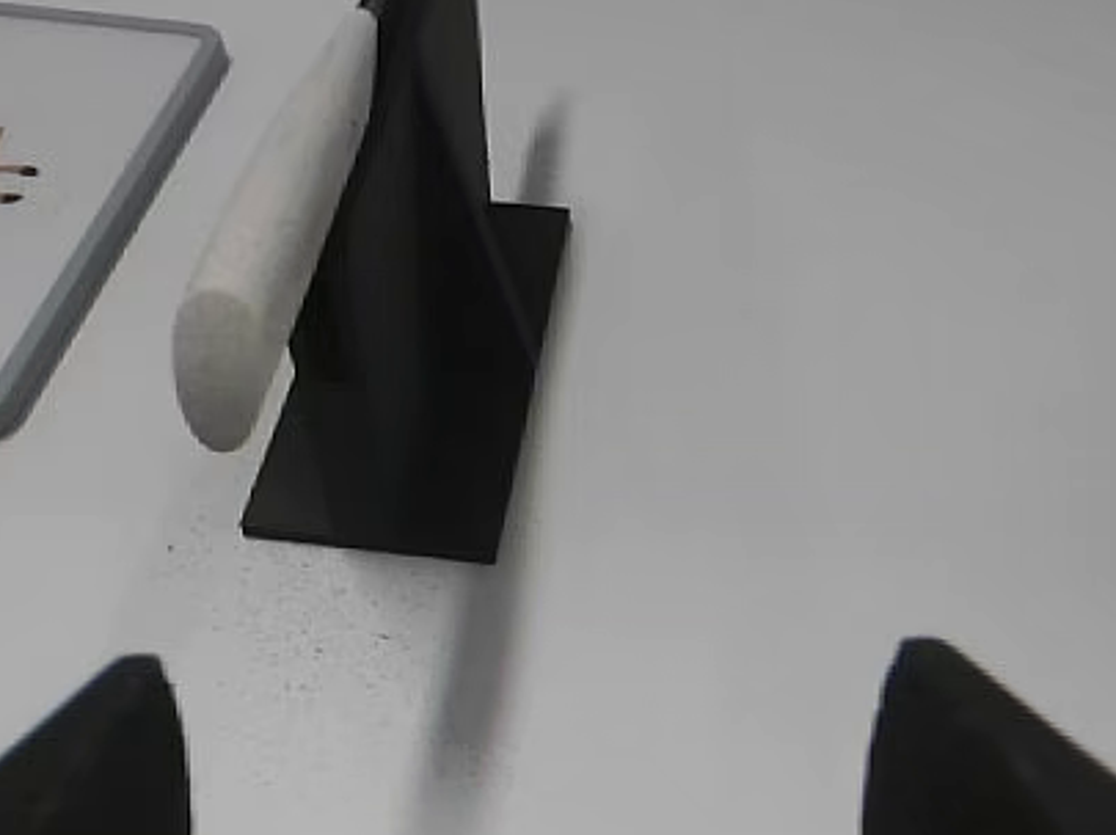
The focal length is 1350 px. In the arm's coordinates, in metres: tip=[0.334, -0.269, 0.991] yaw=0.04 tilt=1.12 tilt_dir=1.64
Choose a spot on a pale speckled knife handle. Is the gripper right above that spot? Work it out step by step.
Pale speckled knife handle: pixel (257, 263)
Going straight down, the gripper lands: below the picture
Error right in the picture ≈ -0.056 m
Error up in the picture ≈ 0.142 m
Picture right, in the arm's axes = (cos(yaw), sin(yaw)) = (cos(0.04), sin(0.04)) = (0.999, 0.040)
Picture up, in the arm's axes = (-sin(yaw), cos(yaw)) = (-0.040, 0.999)
Move = error right × picture right + error up × picture up = -0.056 × (0.999, 0.040) + 0.142 × (-0.040, 0.999) = (-0.062, 0.140) m
Goal = tip + move = (0.334, -0.269) + (-0.062, 0.140) = (0.272, -0.129) m
Distance to move = √((-0.062)² + 0.140²) = 0.153 m
Lined up (within 0.02 m)? 0.153 ≥ 0.02, so no
